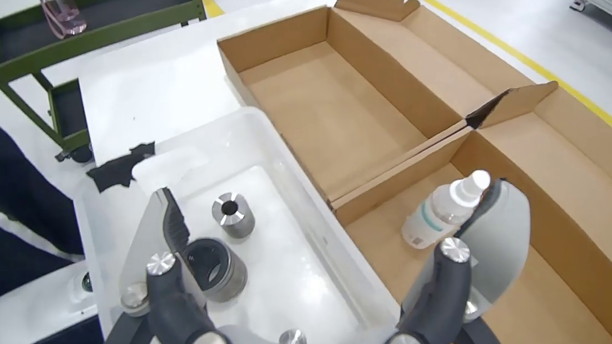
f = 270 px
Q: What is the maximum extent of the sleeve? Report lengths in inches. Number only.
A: 2.2
